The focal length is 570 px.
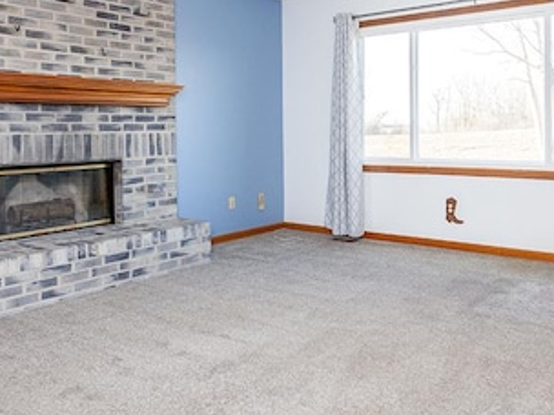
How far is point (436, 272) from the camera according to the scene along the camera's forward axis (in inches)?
169

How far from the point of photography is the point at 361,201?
17.8 ft

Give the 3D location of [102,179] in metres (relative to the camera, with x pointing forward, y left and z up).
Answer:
(4.64, 1.36, 0.24)

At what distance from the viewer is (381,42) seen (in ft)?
17.6

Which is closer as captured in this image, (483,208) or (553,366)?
(553,366)

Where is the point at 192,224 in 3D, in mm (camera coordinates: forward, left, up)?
(4691, 662, -122)

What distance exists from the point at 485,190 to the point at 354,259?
1284mm

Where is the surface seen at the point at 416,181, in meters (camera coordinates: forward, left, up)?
(5.20, -1.31, 0.25)

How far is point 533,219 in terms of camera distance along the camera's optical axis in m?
4.53

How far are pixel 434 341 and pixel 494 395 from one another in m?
0.61

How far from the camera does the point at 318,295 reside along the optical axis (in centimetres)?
383

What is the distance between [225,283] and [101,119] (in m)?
1.58

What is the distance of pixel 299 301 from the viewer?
3.73 meters

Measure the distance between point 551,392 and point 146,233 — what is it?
9.70ft

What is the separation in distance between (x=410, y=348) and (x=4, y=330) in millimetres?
2226

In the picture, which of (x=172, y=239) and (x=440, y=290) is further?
(x=172, y=239)

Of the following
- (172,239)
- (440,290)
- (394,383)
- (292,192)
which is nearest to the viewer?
(394,383)

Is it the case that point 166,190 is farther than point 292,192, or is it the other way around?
point 292,192

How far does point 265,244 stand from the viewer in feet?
17.8

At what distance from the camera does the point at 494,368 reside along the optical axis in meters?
2.61

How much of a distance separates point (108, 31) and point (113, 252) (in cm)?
171

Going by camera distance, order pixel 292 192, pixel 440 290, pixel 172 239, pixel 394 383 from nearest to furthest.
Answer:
1. pixel 394 383
2. pixel 440 290
3. pixel 172 239
4. pixel 292 192

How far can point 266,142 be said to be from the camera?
5937mm
